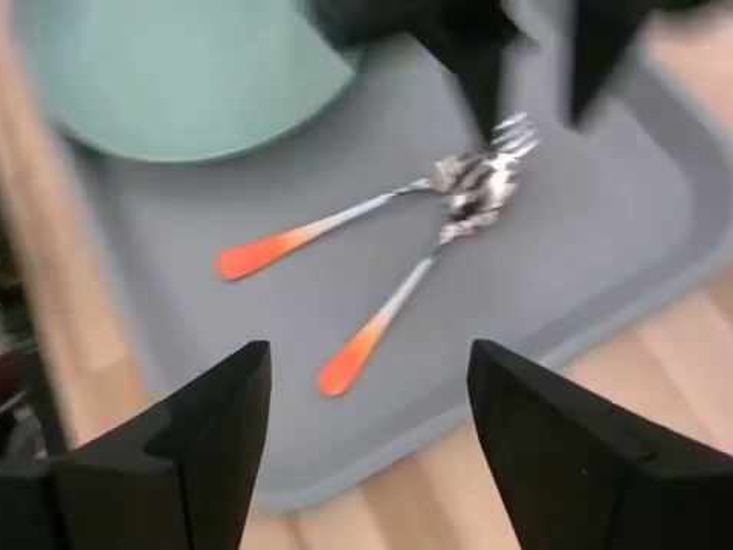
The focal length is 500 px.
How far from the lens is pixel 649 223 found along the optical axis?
30.2 cm

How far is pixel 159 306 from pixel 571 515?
0.273m

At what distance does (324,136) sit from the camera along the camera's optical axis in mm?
328

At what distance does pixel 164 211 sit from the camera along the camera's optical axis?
1.037ft

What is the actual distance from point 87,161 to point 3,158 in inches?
3.03

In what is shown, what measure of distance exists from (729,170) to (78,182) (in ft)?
1.259

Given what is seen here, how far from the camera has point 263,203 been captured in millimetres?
315

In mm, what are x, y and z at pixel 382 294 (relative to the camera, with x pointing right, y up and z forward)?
(9, -11, 295)

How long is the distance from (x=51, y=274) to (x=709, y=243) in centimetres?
39.2

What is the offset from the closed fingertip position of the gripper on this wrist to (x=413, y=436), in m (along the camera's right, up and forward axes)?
(0.022, -0.064, 0.149)

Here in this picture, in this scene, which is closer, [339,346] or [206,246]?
[339,346]

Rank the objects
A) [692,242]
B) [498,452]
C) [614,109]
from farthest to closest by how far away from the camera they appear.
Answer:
[614,109], [692,242], [498,452]

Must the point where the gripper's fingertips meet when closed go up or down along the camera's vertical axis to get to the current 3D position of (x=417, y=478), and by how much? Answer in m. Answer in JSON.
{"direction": "down", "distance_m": 0.090}

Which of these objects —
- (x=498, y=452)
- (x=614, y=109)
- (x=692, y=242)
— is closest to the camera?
(x=498, y=452)

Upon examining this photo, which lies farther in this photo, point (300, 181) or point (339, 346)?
point (300, 181)

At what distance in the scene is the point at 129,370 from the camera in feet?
0.940

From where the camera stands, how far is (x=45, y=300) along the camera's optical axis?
302 mm

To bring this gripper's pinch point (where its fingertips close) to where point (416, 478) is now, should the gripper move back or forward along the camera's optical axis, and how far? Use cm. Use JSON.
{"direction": "forward", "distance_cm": 15.7}

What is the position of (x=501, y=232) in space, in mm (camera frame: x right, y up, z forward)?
(80, 25, 304)

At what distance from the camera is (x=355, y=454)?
259 mm

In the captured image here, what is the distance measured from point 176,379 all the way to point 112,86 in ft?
0.720

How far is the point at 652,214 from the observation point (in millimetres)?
304

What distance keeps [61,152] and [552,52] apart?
1.087 ft

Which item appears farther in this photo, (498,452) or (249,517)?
(249,517)

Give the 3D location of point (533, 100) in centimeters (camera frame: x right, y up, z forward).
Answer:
(10.7, 11.3, 33.0)

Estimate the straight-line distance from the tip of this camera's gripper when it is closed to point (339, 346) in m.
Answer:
0.180

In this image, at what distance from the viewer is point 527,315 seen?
0.287 m
